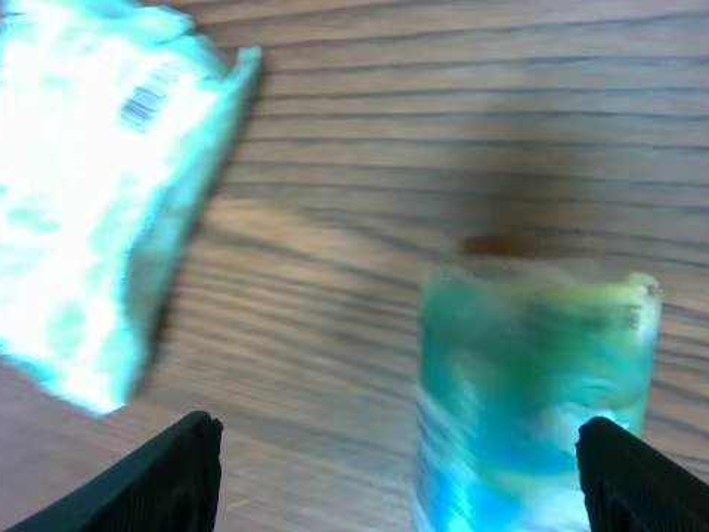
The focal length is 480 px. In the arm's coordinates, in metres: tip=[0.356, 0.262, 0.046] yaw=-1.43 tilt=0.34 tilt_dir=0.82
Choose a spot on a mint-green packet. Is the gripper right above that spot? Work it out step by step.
Mint-green packet: pixel (539, 330)
Going straight down, the gripper lands at: (451, 351)
Gap right in the image: about 0.024 m
Gap up in the image: about 0.018 m
Image right, in the arm's axes = (cos(yaw), sin(yaw)) = (cos(-1.43), sin(-1.43)) = (0.140, -0.990)
Image up, in the arm's axes = (-sin(yaw), cos(yaw)) = (0.990, 0.140)
Move = gap right * image right + gap up * image up = 0.024 * (0.140, -0.990) + 0.018 * (0.990, 0.140) = (0.021, -0.021) m
Goal = tip + move = (0.356, 0.262) + (0.021, -0.021) = (0.377, 0.241) m
Length of the move = sqrt(0.021^2 + (-0.021)^2) = 0.030 m
Lined up (within 0.02 m)? 0.030 >= 0.02, so no
